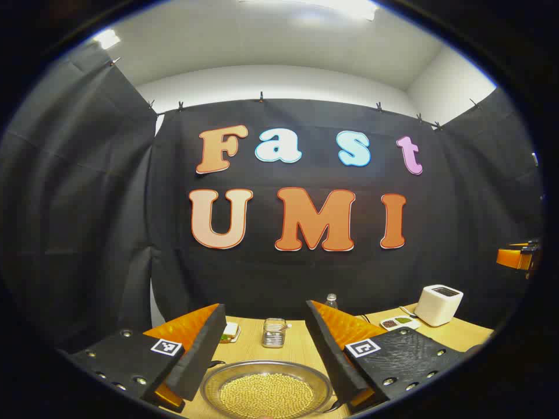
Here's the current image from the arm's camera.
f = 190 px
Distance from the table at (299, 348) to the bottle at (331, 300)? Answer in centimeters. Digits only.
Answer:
24.3
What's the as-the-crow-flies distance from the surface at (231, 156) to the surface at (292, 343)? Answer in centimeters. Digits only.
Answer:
99.6
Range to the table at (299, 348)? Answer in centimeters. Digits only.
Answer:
48.7
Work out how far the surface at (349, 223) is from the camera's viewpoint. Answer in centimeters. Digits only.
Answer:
79.9
